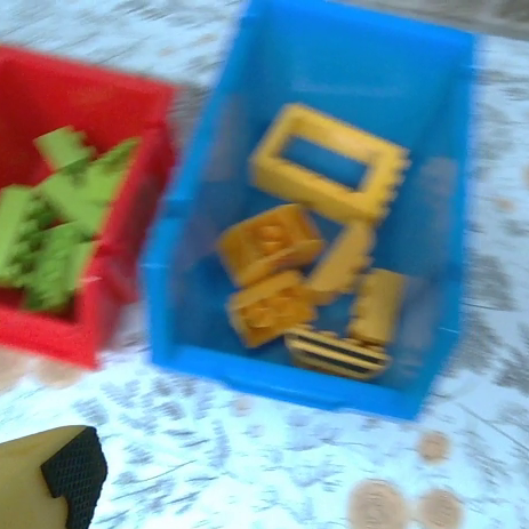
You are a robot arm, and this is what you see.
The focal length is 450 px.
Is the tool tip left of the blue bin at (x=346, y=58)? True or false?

true

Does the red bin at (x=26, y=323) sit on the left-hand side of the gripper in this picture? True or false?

true

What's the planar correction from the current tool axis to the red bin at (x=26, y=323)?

left 16.6 cm; down 6.2 cm

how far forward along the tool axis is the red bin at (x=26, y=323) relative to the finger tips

roughly 15.0 cm

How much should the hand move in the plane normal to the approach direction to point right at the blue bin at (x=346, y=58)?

right 2.3 cm; up 7.7 cm

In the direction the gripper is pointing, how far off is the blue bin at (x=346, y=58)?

roughly 27.1 cm

